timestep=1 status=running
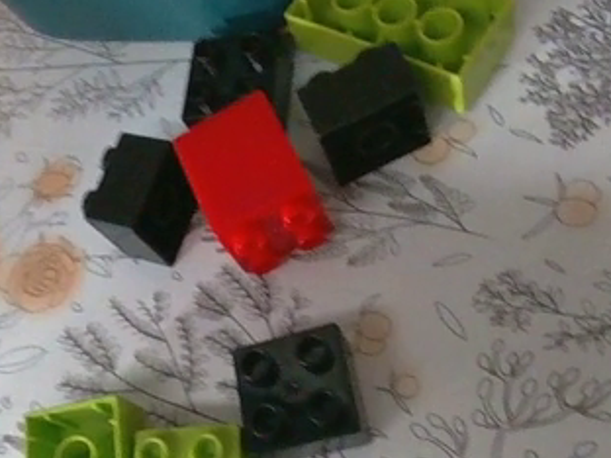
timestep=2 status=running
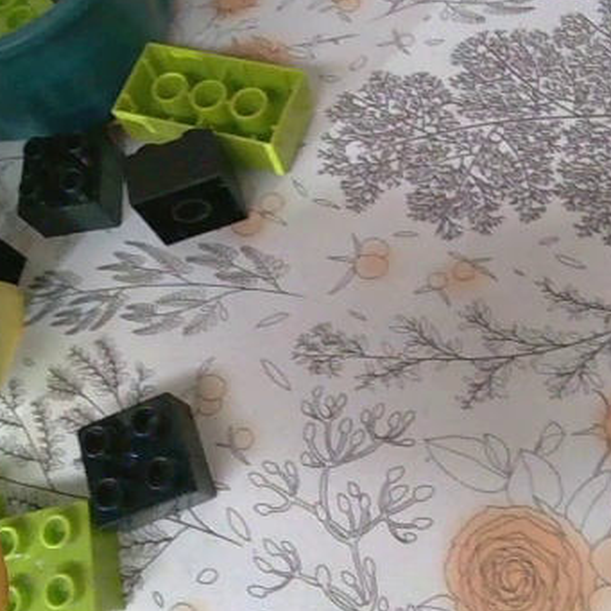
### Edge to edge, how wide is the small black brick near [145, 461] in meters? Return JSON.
{"value_m": 0.035}

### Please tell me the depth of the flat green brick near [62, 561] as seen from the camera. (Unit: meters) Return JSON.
{"value_m": 0.197}

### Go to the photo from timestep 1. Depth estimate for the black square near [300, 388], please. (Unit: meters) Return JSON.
{"value_m": 0.208}

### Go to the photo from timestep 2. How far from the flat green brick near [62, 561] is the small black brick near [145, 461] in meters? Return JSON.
{"value_m": 0.036}

